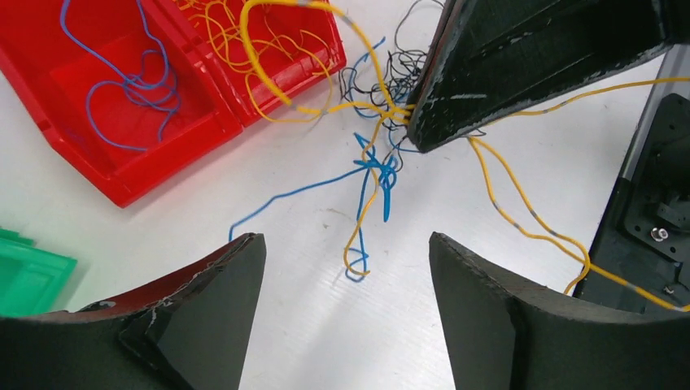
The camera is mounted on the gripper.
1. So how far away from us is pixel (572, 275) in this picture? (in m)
0.339 metres from the camera.
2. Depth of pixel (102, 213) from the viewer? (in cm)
The camera is 30.6 centimetres from pixel (102, 213).
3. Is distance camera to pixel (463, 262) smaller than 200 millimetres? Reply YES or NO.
YES
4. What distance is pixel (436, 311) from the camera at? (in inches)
12.4 inches, roughly.
